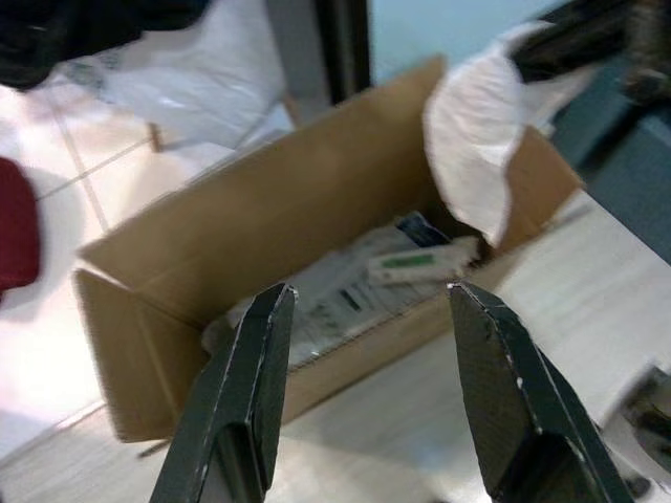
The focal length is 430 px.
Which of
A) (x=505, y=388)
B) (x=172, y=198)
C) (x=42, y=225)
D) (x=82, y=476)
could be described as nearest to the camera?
(x=505, y=388)

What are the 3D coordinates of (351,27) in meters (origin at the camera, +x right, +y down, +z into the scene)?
(0.011, -0.197, 0.383)

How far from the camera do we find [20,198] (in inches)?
35.32

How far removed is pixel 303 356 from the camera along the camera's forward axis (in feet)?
1.691

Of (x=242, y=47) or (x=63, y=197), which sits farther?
(x=63, y=197)

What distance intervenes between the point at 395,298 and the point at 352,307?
0.202 ft

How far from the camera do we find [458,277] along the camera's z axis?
588 millimetres

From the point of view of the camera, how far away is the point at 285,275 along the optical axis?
62.9 cm

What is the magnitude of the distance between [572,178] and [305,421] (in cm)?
53.6

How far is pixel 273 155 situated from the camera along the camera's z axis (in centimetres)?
41.9

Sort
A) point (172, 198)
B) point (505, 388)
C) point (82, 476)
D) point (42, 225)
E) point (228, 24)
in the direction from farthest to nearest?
1. point (42, 225)
2. point (82, 476)
3. point (228, 24)
4. point (172, 198)
5. point (505, 388)

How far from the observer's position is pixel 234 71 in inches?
25.09

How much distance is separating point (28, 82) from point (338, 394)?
607 millimetres

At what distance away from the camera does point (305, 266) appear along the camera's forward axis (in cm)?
64.2

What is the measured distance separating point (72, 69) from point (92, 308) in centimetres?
43.3

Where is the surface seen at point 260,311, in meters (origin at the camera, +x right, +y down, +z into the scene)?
(-0.016, 0.013, 0.087)

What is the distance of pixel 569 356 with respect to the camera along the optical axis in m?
0.687

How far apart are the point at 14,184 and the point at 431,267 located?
888 millimetres

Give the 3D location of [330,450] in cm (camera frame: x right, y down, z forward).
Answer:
(-1.4, 31.8, 66.4)

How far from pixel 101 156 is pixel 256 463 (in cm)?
109.6

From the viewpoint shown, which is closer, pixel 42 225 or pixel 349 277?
pixel 349 277

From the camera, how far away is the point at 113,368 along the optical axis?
13.75 inches
